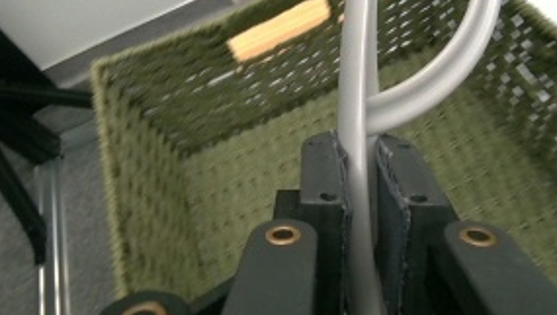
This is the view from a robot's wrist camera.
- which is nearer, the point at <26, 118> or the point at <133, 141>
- Closer: the point at <133, 141>
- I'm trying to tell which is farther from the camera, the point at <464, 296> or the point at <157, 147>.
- The point at <157, 147>, by depth.
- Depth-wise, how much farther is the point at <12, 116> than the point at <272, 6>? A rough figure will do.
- By about 875mm.
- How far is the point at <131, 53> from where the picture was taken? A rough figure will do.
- Approximately 295mm.
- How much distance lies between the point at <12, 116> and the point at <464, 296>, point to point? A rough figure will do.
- I get 1334mm.
